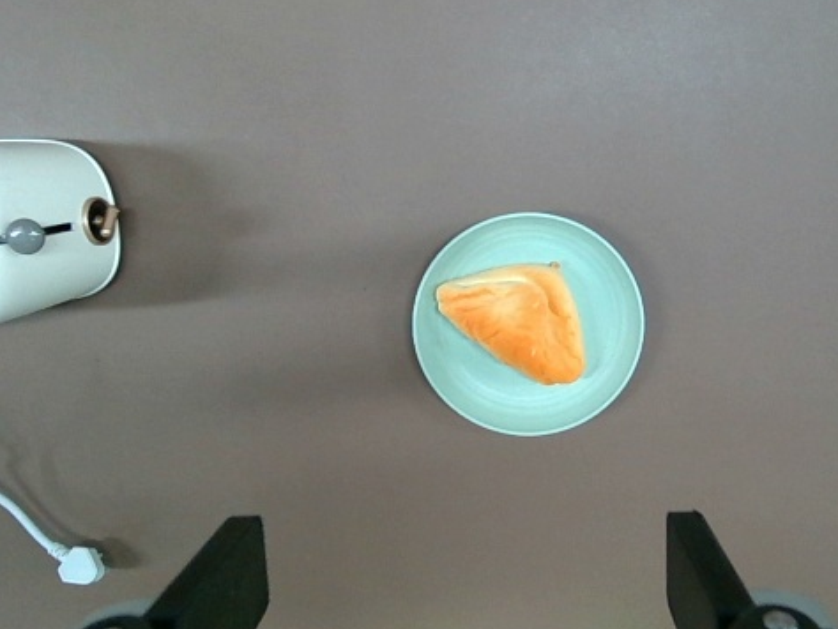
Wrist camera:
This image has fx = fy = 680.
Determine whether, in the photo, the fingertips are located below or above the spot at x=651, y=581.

Above.

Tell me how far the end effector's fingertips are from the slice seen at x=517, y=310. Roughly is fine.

41 centimeters.

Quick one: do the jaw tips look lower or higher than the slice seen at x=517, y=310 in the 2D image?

Lower.

